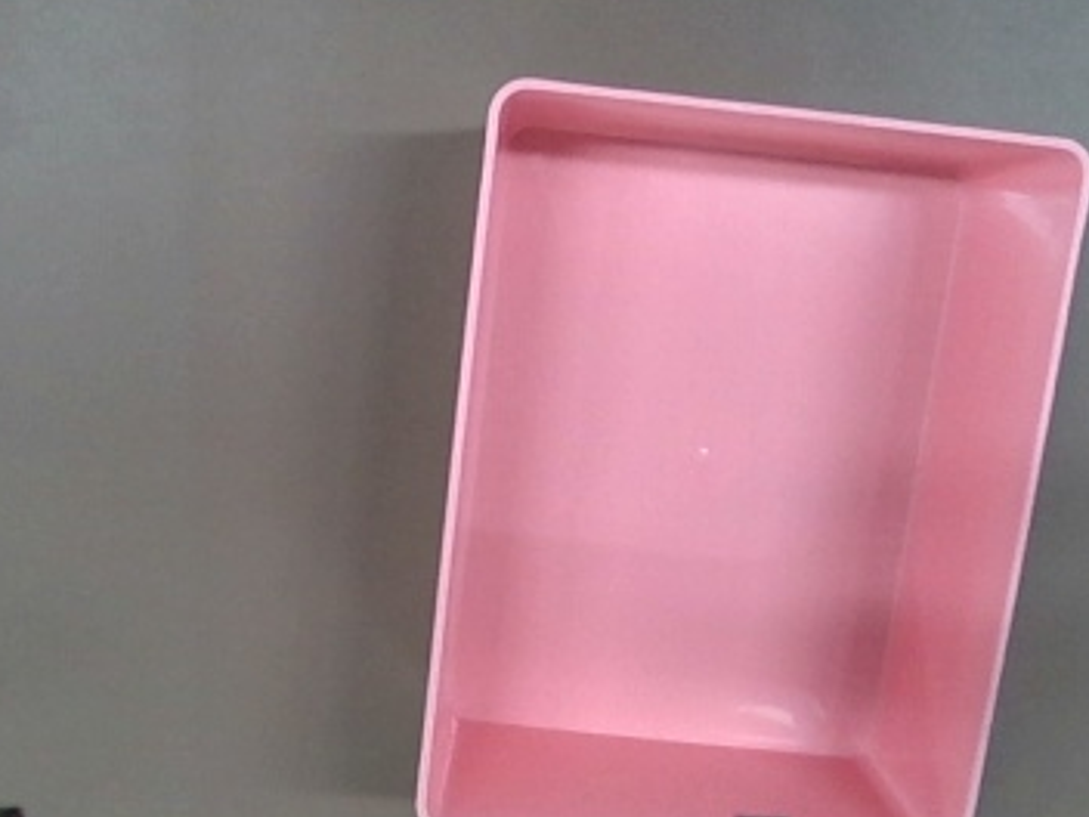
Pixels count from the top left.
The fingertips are 43 cm off the work surface.
